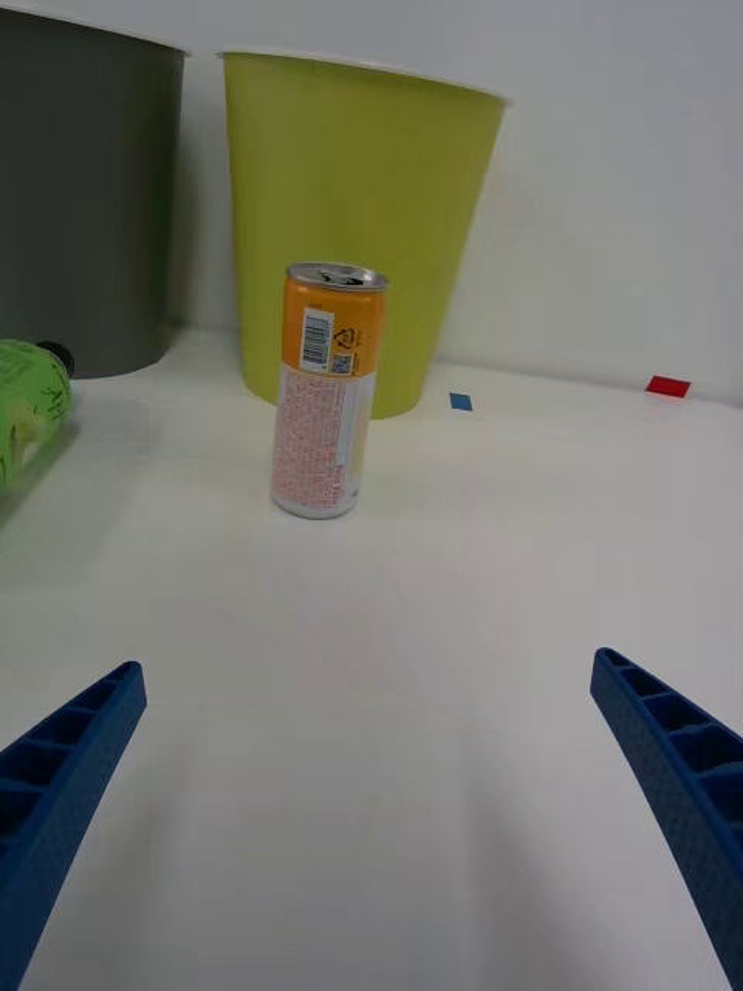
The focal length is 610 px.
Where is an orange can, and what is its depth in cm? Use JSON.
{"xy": [332, 338], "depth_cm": 29.2}
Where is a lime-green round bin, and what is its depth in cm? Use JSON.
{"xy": [401, 177], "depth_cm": 37.8}
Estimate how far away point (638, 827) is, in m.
0.22
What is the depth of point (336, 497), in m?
0.35
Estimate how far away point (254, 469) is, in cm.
39.6
